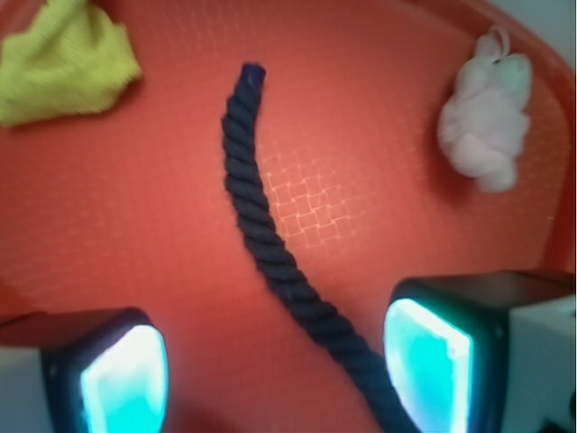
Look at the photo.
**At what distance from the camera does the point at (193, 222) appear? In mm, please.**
155 mm

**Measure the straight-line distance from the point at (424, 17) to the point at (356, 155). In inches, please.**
4.0 in

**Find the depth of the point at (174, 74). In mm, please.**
165 mm

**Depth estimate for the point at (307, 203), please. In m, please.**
0.156 m

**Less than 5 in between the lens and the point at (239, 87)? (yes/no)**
no

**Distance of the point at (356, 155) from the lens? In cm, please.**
15.9 cm

